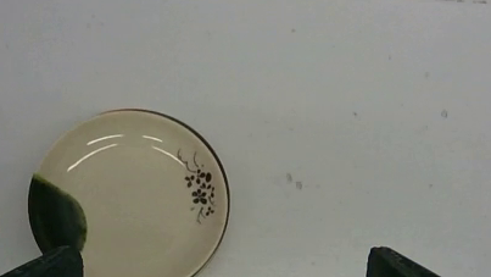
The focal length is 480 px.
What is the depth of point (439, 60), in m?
0.502
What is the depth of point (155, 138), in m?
0.396
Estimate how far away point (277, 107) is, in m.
0.458
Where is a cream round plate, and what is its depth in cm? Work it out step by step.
Pixel: (130, 189)
Edges: (59, 140), (204, 264)
Span in pixels = √((204 − 59)² + (264 − 140)²) = 191 px
Physical span ≈ 15.0 cm
Distance = focal length × physical span / span in pixels = 480 × 15.0 / 191 = 37.7 cm
